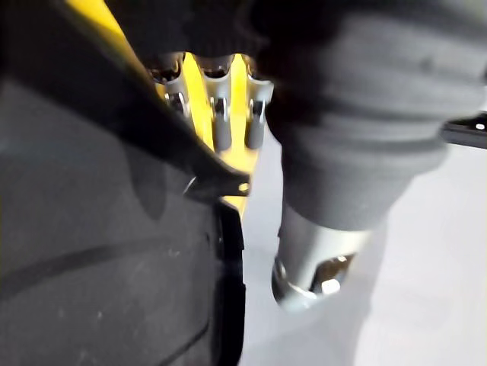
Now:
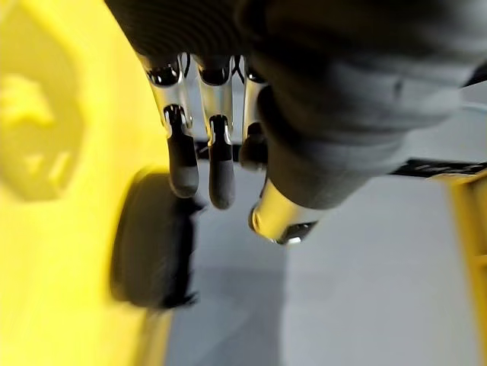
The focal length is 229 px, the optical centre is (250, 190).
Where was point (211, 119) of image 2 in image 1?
moved
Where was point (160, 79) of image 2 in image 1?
on the gripper
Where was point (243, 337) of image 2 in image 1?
[319, 342]
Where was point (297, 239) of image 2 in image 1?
on the gripper
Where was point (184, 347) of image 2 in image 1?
[247, 331]
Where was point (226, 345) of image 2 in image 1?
[296, 345]
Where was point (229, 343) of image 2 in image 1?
[300, 343]
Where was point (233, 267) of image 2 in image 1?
hidden
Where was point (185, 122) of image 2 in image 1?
moved
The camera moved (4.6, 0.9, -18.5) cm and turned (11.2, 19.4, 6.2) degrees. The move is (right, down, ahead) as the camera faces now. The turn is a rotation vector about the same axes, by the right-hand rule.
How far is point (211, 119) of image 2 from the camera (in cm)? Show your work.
In image 1: it moved, so can't triangulate
Depth by eye ≈ 14.8 cm
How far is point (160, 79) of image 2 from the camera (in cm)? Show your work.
In image 1: it moves with the camera, so can't triangulate
Depth by eye ≈ 11.5 cm
